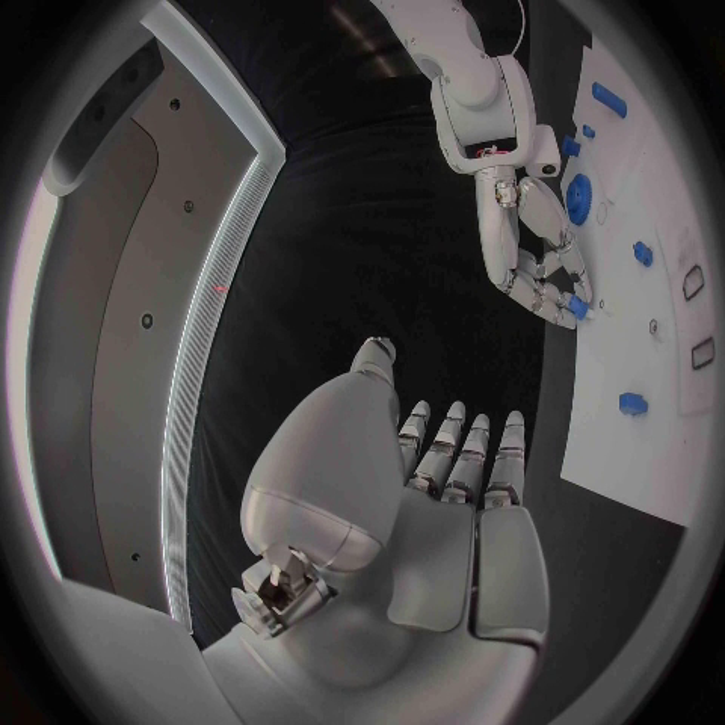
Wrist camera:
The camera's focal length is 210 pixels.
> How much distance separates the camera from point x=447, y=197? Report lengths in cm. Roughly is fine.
73 cm
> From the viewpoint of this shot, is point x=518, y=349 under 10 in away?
No
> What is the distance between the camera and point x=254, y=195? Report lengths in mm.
1139 mm
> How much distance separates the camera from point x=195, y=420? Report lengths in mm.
1100 mm
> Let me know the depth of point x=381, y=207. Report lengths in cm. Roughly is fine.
84 cm
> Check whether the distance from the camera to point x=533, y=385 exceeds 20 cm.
Yes
